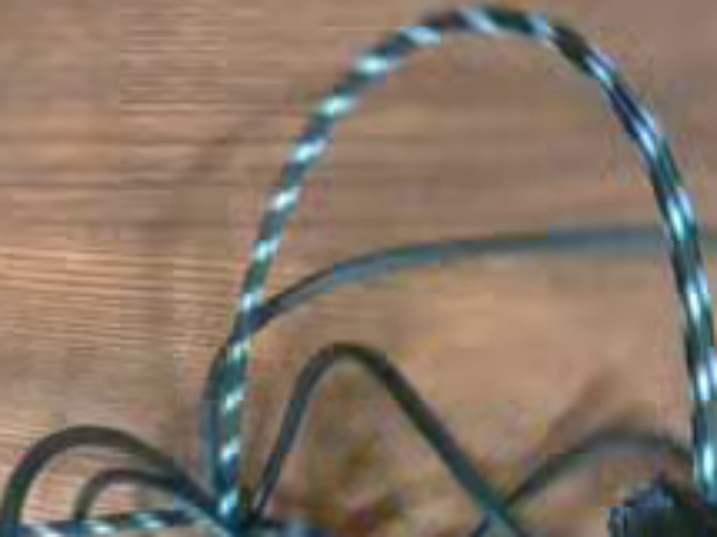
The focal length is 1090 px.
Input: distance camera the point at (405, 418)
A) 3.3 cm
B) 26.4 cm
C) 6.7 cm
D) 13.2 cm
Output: B) 26.4 cm
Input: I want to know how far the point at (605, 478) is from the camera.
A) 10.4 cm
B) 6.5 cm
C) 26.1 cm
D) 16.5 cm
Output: C) 26.1 cm
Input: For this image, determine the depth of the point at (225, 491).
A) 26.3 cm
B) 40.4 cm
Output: A) 26.3 cm
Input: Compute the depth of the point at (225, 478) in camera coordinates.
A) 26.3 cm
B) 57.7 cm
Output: A) 26.3 cm
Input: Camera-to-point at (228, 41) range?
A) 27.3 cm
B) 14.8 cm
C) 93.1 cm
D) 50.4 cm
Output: A) 27.3 cm
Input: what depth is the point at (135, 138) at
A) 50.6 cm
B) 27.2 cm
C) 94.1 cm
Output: B) 27.2 cm
